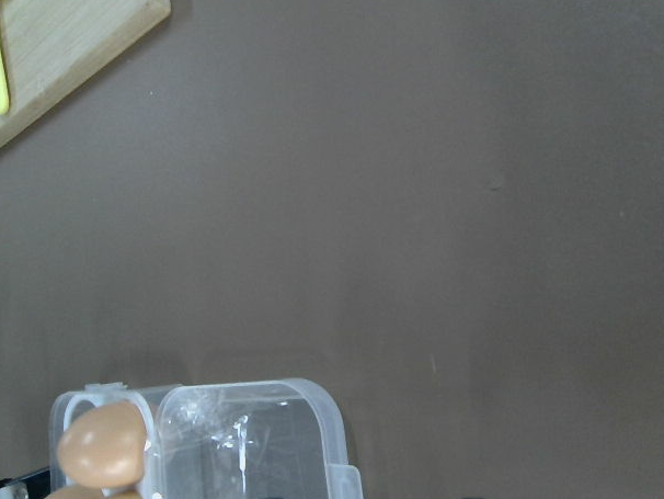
Which one is farther, camera-wise: the lid seen at 244,445 or the spot at 554,423?

the lid seen at 244,445

Which one is farther, camera-wise: the spot at 598,486 or the spot at 419,13?

the spot at 419,13

Which one is farther, camera-wise: the spot at 164,226 or the spot at 599,59?

the spot at 164,226

